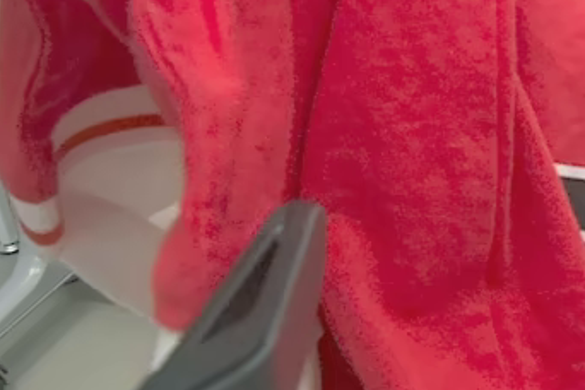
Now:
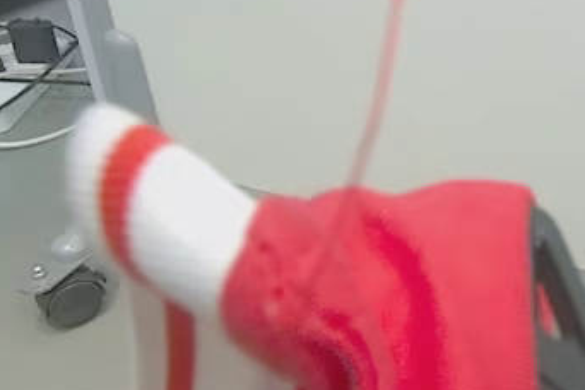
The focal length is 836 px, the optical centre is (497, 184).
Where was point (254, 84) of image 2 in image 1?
hidden
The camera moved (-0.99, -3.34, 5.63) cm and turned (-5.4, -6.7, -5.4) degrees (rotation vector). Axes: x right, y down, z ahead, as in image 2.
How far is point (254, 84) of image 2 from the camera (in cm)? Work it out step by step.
Match in image 1: hidden, so can't triangulate
Depth ≈ 80.8 cm
